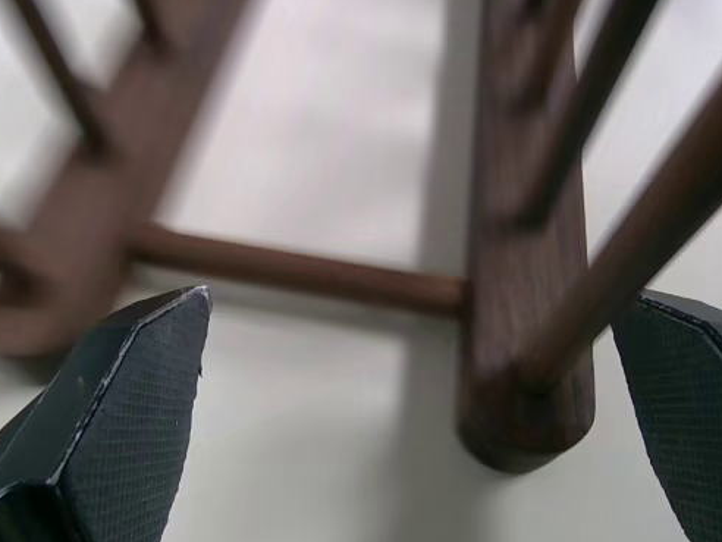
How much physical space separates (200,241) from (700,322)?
0.341 feet

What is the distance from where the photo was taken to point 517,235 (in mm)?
132

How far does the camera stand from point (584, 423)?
0.366 feet

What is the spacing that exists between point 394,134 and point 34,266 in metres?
0.105

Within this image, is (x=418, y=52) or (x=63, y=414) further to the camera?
(x=418, y=52)

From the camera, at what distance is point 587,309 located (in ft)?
0.285

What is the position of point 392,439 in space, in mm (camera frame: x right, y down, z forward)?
(7, 36, 126)

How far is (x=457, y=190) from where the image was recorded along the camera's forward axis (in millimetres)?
165

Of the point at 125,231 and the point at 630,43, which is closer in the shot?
the point at 630,43

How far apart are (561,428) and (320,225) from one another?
0.257 feet

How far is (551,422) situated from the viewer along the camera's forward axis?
111 millimetres

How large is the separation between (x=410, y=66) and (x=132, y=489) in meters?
0.161

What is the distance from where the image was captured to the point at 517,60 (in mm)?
164

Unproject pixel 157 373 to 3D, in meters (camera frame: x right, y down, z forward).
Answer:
(-0.028, 0.014, 0.079)

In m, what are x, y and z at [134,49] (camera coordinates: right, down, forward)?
(-0.064, -0.063, 0.160)

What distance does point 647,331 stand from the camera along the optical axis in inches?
3.48

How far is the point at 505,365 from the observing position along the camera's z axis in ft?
0.382

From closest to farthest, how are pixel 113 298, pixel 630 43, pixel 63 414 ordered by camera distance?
1. pixel 63 414
2. pixel 630 43
3. pixel 113 298

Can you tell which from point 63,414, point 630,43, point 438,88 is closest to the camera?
point 63,414

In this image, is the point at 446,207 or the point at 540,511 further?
the point at 446,207

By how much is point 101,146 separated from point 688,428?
0.440ft

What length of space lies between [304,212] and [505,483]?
0.084m

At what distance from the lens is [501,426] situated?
0.111 m
